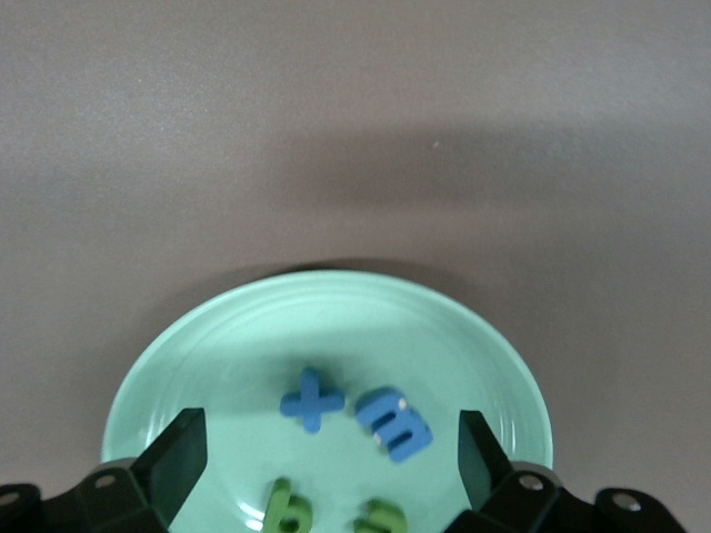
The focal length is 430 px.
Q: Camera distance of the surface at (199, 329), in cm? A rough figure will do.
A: around 18 centimetres
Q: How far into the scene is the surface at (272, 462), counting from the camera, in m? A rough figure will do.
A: around 0.22 metres
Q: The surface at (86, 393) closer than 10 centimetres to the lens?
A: no
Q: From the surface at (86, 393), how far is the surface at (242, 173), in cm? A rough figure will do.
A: around 13 centimetres
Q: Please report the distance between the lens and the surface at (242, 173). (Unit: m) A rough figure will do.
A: around 0.18 metres
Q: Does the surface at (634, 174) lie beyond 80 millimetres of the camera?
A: yes
